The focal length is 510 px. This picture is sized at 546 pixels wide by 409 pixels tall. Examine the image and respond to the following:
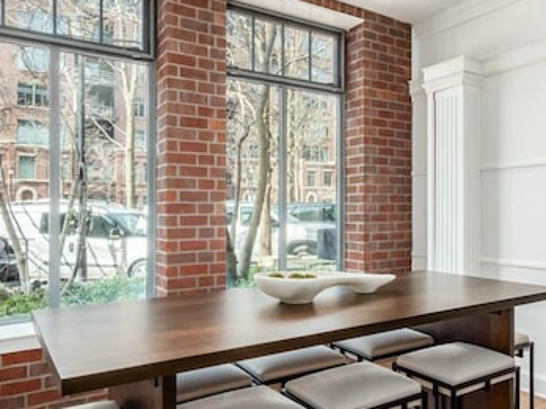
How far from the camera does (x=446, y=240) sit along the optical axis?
12.3 feet

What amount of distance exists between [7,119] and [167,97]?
89cm

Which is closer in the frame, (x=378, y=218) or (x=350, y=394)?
(x=350, y=394)

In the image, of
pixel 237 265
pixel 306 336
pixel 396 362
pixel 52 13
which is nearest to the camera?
pixel 306 336

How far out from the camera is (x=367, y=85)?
4123 millimetres

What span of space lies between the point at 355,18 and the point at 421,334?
2611 mm

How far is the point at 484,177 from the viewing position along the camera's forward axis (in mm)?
3699

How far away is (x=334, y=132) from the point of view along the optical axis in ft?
13.9

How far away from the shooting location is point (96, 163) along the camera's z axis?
3.24 meters

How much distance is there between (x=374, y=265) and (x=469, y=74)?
5.38 ft

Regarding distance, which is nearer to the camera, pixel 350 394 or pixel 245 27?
pixel 350 394

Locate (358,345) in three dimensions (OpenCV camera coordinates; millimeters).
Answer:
(419, 686, 2392)

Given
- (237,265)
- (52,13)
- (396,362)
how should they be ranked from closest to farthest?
(396,362) → (52,13) → (237,265)

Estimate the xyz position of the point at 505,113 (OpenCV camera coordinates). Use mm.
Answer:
(1677, -650, 3530)

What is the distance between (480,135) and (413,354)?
83.8 inches

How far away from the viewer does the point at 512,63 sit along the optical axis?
3435 mm

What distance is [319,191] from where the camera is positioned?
414 centimetres

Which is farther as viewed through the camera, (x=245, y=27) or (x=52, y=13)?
(x=245, y=27)

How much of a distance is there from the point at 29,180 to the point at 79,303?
78 cm

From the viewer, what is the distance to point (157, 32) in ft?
11.1

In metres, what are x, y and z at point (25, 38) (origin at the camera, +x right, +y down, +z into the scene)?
(-1.38, -0.93, 3.03)

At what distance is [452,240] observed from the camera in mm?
3689

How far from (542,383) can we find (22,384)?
321 centimetres
